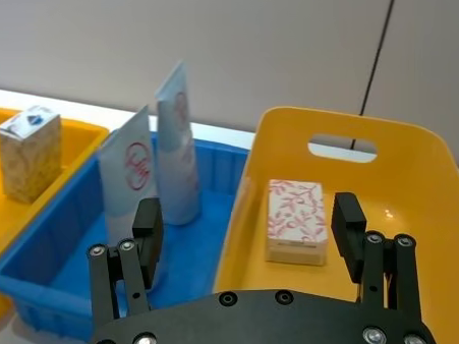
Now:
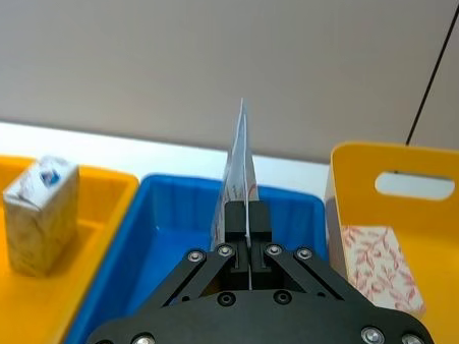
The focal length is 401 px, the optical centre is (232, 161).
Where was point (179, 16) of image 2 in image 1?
[158, 3]
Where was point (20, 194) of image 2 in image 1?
[9, 128]
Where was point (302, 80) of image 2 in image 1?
[263, 61]
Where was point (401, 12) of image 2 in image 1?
[343, 2]
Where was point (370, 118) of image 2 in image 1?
[324, 97]
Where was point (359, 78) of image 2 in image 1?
[312, 60]
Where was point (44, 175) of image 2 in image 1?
[30, 117]
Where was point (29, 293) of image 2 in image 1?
[16, 213]
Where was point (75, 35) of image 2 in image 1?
[75, 17]
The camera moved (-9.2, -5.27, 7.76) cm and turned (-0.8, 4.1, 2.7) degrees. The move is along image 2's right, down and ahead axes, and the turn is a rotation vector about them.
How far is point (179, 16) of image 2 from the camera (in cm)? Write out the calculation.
Match in image 1: (158, 3)
Lens distortion: small
Without the rotation = (158, 3) rotated by (0.8, -4.1, -2.7) degrees = (120, -2)
Parallax in x = 120 - 179 = -59 px
Pixels from centre = 120 - 232 = -112 px
Depth = (focal length * move right - pixels from centre * move ahead) / parallax = (401 * (-9.2) - (-112) * 7.76) / (-59) = (-3689.2 - (-869.12)) / (-59) = -2820.08 / (-59) = 47.8 cm
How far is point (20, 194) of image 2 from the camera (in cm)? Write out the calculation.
Match in image 1: (9, 128)
Lens distortion: small
Without the rotation = (9, 128) rotated by (0.8, -4.1, -2.7) degrees = (-32, 132)
Parallax in y = 132 - 194 = -62 px
Pixels from centre = 132 - 161 = -29 px
Depth = (focal length * move down - pixels from centre * move ahead) / parallax = (401 * (-5.27) - (-29) * 7.76) / (-62) = (-2113.27 - (-225.04)) / (-62) = -1888.23 / (-62) = 30.5 cm
